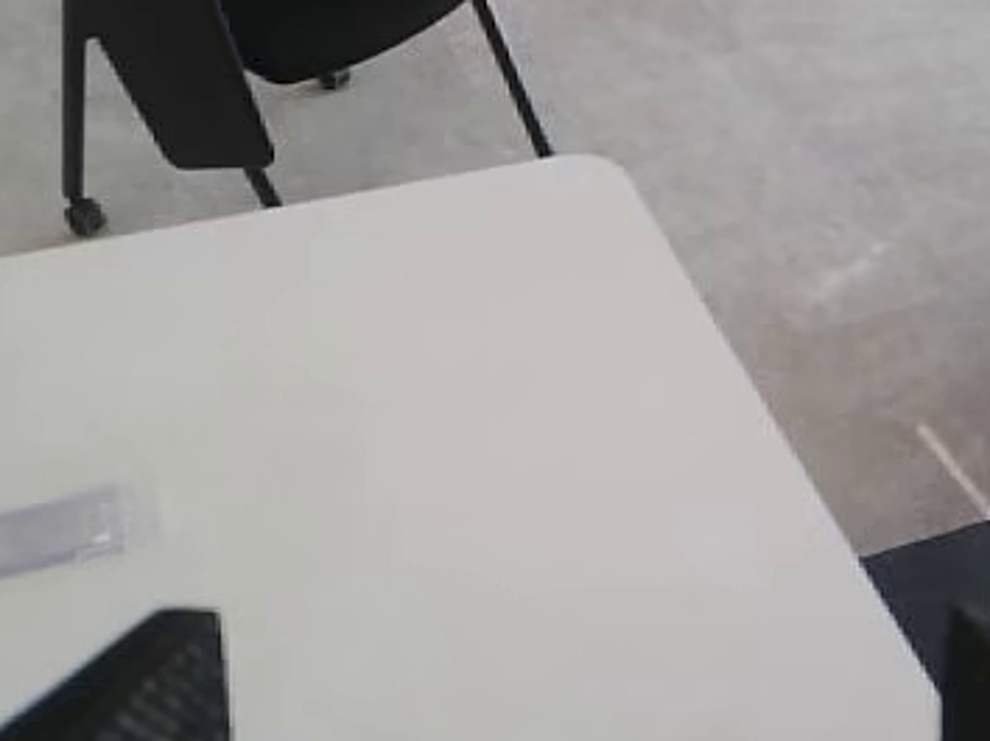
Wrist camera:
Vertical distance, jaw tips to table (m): 0.334
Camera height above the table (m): 0.437
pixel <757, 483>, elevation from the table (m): 0.000
